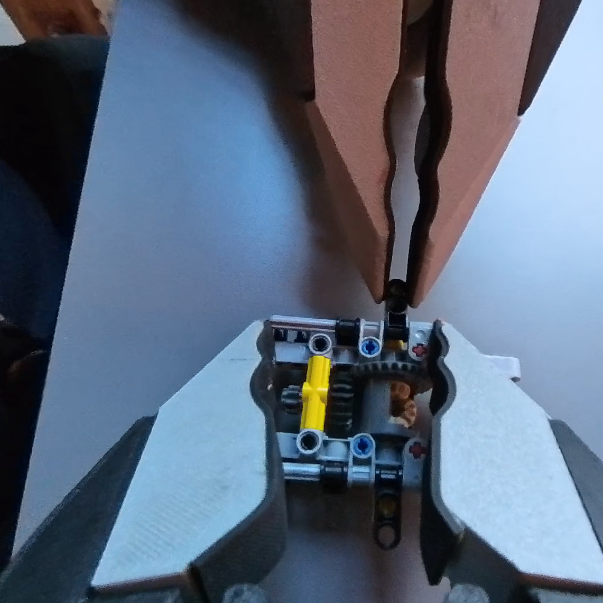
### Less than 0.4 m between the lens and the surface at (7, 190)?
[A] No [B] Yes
B

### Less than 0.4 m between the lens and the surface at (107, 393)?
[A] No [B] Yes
B

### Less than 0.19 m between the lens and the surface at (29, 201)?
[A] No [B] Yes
A

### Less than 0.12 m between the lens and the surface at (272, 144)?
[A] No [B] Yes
A

